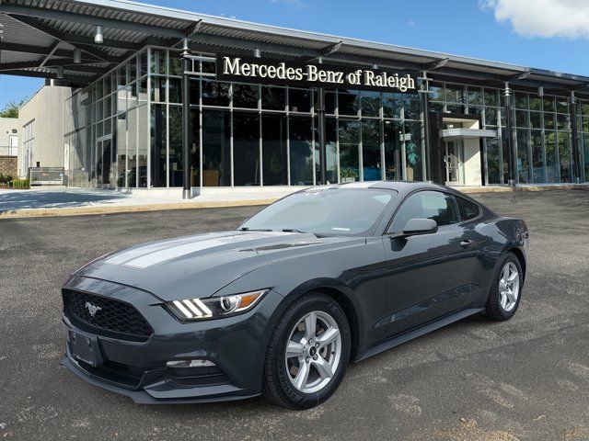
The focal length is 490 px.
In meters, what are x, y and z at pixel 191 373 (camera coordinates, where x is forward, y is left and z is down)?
(2.63, 0.55, 0.83)

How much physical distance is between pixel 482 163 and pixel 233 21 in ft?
58.5

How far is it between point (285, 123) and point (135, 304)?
20996 mm

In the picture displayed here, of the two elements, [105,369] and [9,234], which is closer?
[105,369]

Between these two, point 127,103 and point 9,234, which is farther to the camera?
point 127,103

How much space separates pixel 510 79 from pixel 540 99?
5795mm

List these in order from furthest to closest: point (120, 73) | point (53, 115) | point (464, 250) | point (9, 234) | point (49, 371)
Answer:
point (53, 115) > point (120, 73) > point (9, 234) > point (464, 250) > point (49, 371)

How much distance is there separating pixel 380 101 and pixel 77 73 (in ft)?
53.7

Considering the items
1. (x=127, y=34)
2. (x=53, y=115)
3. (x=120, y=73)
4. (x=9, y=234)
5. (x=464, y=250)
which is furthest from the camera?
(x=53, y=115)

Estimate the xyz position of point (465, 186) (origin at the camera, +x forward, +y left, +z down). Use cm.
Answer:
(2838, -993, -201)

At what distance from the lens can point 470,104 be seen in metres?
28.9

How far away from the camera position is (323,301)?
3.03 metres

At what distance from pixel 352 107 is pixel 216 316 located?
75.4 ft

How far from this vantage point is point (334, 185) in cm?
462

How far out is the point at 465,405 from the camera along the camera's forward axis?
10.0ft

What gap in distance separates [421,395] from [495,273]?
188 cm

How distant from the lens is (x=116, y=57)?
22594 millimetres

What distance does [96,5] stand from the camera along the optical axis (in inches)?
653

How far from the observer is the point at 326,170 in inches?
936

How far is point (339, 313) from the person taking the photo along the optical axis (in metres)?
3.13

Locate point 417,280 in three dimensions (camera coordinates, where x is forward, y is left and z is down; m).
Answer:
(3.72, -0.94, 0.46)

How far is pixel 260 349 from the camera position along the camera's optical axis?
107 inches

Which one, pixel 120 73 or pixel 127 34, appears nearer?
pixel 127 34
